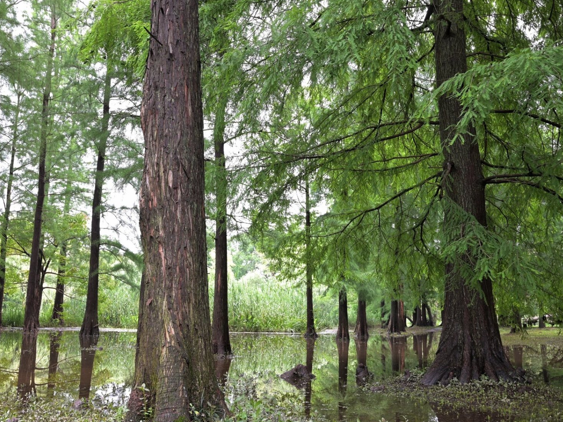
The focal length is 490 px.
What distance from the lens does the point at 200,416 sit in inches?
151

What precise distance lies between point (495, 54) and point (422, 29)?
119cm

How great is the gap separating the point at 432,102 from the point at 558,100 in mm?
1122

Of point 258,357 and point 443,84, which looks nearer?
point 443,84

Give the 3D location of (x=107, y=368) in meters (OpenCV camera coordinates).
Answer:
(-3.13, 2.85, 8.73)

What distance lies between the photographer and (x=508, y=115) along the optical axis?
8.34m

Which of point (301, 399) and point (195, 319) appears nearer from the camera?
point (195, 319)

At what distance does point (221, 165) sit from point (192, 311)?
4.07 meters

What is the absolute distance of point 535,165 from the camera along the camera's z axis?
638 centimetres

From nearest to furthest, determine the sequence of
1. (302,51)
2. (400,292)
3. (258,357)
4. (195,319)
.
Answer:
(195,319) < (302,51) < (258,357) < (400,292)

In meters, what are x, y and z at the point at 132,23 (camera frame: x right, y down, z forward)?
(-1.81, -2.28, 5.96)

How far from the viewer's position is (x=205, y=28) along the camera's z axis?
709 centimetres

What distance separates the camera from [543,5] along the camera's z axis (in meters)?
8.04

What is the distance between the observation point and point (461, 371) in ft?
22.8

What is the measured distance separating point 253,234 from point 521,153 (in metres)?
4.34

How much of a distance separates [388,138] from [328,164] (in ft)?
3.34

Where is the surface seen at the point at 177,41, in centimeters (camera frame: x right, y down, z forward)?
(-95, -156, 449)

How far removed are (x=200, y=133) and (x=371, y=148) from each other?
3398 millimetres

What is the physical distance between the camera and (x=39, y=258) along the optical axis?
20.2 m

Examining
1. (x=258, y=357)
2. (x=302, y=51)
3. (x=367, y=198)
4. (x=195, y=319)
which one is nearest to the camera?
(x=195, y=319)

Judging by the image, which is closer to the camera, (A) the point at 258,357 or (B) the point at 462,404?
(B) the point at 462,404

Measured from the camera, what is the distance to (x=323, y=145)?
7538mm

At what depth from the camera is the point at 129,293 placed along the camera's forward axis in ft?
78.2
